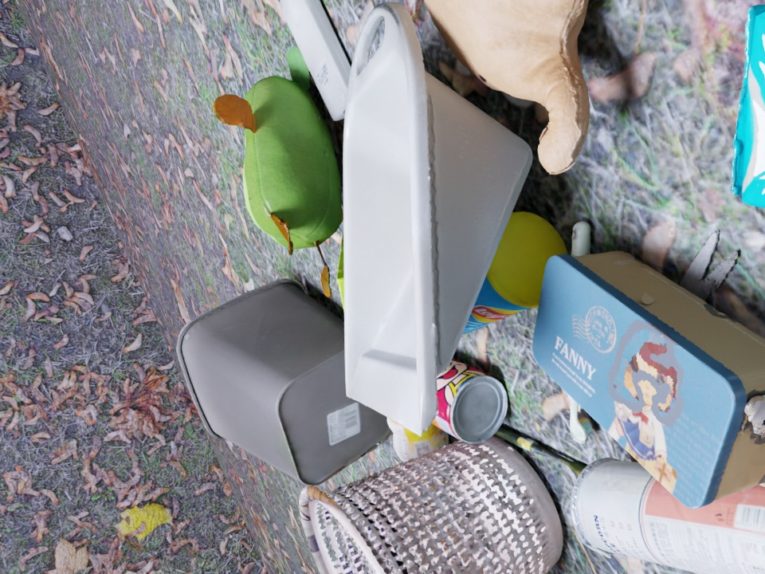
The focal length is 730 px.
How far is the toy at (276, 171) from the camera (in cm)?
73.8
